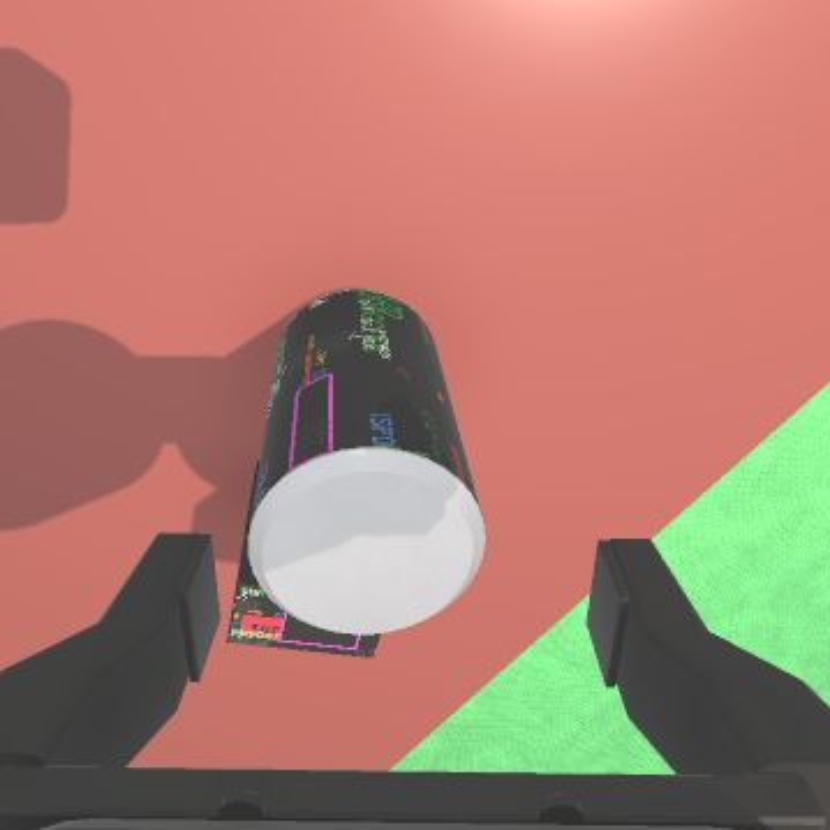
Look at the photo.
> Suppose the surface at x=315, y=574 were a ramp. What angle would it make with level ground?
roughly 0 degrees
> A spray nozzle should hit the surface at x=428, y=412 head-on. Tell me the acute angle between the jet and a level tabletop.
roughly 0 degrees
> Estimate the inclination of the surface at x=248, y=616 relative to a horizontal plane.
roughly 0 degrees
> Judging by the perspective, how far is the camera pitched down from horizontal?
roughly 59 degrees
